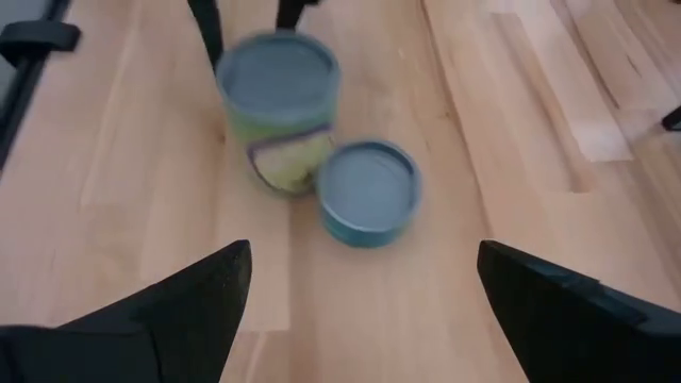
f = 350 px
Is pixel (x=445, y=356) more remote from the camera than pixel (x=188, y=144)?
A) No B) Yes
A)
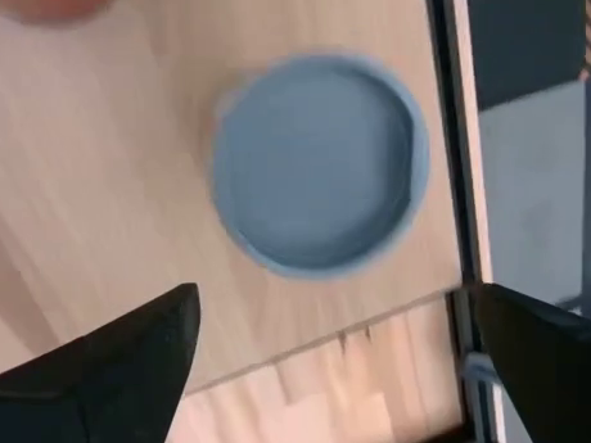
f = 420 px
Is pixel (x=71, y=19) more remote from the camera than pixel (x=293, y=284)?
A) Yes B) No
B)
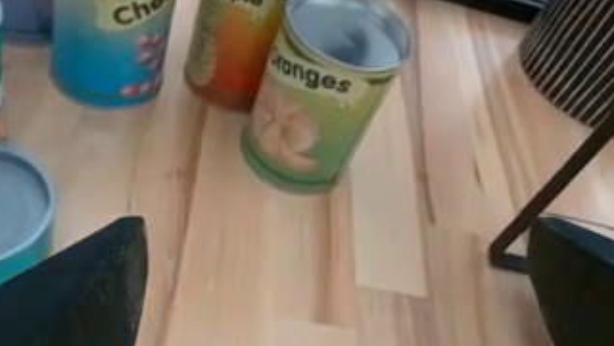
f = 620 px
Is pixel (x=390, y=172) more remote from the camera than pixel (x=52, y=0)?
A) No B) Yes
B)
